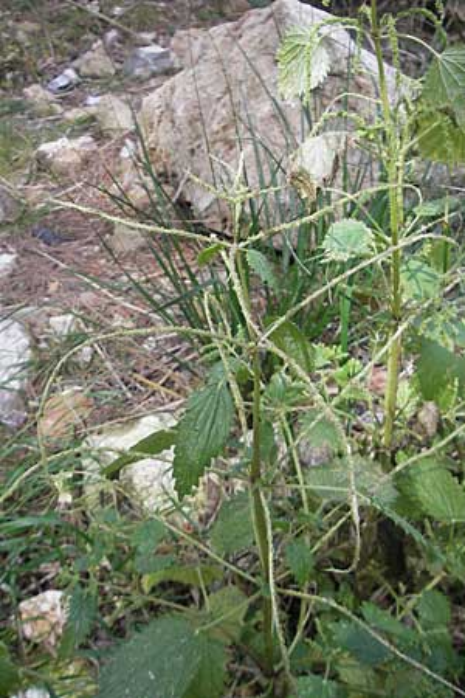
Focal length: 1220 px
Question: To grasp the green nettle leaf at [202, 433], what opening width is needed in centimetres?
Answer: Approximately 3 cm.

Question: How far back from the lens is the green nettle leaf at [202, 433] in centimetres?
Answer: About 80 cm.

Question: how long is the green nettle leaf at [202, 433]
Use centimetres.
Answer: 8 cm.

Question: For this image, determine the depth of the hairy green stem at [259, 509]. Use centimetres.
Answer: 85 cm.

